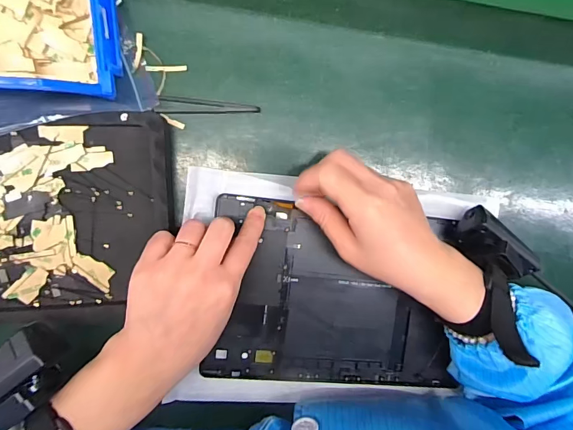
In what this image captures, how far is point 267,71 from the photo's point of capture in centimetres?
31.7

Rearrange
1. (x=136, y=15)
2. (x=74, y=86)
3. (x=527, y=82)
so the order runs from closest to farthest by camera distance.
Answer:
1. (x=74, y=86)
2. (x=136, y=15)
3. (x=527, y=82)

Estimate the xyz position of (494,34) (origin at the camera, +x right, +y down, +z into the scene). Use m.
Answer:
(0.185, -0.160, 0.331)

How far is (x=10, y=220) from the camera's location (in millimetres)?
307

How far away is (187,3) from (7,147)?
17.4cm

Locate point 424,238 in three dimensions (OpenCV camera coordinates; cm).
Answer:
(10.2, 1.7, 27.8)

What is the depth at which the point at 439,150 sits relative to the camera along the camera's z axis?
1.108 feet

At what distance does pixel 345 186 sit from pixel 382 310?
0.141m

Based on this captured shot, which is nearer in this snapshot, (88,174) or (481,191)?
(88,174)

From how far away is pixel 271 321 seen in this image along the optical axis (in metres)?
0.337

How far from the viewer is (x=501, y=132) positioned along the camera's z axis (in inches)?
13.34

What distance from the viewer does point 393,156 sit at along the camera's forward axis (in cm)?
33.5

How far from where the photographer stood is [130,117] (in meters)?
0.296

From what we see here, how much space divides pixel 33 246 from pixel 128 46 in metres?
0.169

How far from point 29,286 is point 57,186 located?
0.081 metres

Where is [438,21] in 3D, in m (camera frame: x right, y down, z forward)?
(0.131, -0.166, 0.325)

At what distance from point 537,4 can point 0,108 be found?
447 mm

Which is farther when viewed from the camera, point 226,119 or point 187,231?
point 226,119

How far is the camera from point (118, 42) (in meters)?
0.295

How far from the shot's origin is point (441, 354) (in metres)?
0.346

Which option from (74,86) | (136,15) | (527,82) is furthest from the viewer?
(527,82)

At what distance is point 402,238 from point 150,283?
174mm

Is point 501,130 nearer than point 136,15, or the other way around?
point 136,15
